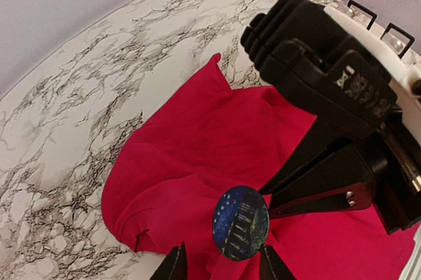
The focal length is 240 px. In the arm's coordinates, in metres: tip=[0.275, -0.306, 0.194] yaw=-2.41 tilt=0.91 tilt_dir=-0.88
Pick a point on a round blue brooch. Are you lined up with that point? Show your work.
Round blue brooch: pixel (241, 223)
Going straight down, the gripper lands at: (220, 254)
Gap right in the picture ≈ 0.012 m
Gap up in the picture ≈ 0.018 m
Picture right, in the arm's axes = (cos(yaw), sin(yaw)) = (cos(-2.41), sin(-2.41)) = (-0.744, -0.668)
Picture up, in the arm's axes = (-sin(yaw), cos(yaw)) = (0.668, -0.744)
Move = gap right × picture right + gap up × picture up = 0.012 × (-0.744, -0.668) + 0.018 × (0.668, -0.744) = (0.003, -0.021) m
Goal = tip + move = (0.275, -0.306) + (0.003, -0.021) = (0.278, -0.327) m
Length of the move = √(0.003² + (-0.021)²) = 0.021 m
Lined up (within 0.02 m)? 0.021 ≥ 0.02, so no
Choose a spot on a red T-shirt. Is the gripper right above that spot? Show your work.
Red T-shirt: pixel (195, 149)
Going straight down, the gripper lands at: (220, 254)
Gap right in the picture ≈ -0.027 m
Gap up in the picture ≈ 0.130 m
Picture right, in the arm's axes = (cos(yaw), sin(yaw)) = (cos(-2.41), sin(-2.41)) = (-0.744, -0.668)
Picture up, in the arm's axes = (-sin(yaw), cos(yaw)) = (0.668, -0.744)
Move = gap right × picture right + gap up × picture up = -0.027 × (-0.744, -0.668) + 0.130 × (0.668, -0.744) = (0.107, -0.079) m
Goal = tip + move = (0.275, -0.306) + (0.107, -0.079) = (0.382, -0.385) m
Length of the move = √(0.107² + (-0.079)²) = 0.133 m
Lined up (within 0.02 m)? 0.133 ≥ 0.02, so no
